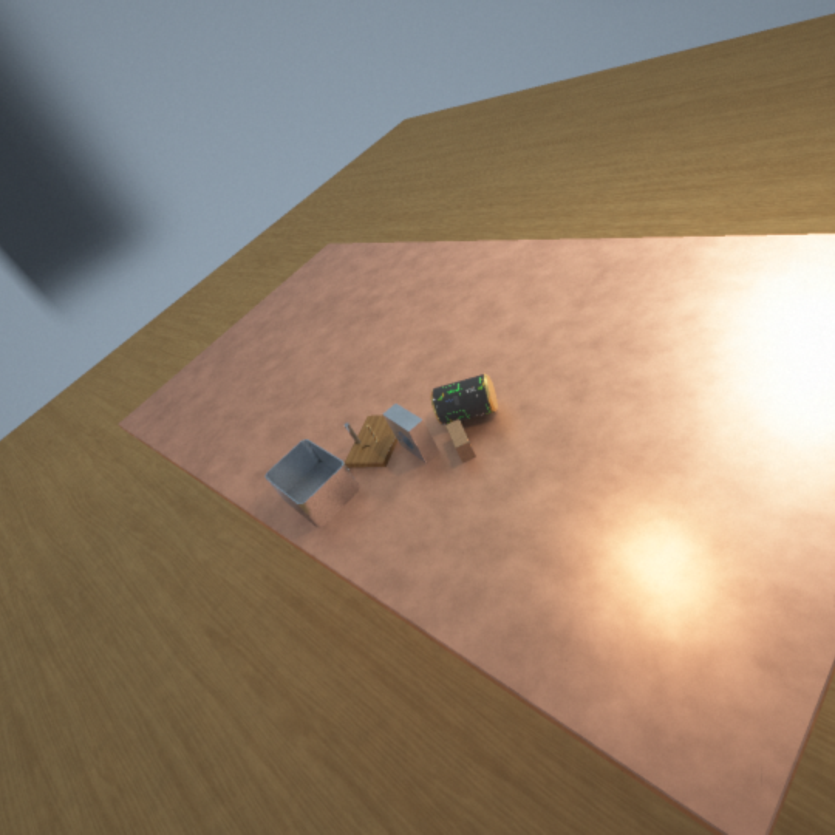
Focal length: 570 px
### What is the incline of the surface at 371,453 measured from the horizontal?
~2°

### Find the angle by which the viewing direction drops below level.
~37°

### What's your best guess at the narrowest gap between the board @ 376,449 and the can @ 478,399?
~8 centimetres

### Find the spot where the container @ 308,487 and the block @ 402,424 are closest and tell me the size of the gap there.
~11 centimetres

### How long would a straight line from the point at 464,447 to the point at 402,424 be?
~12 centimetres

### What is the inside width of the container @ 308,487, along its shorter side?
~11 centimetres

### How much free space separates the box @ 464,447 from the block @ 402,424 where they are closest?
~3 centimetres

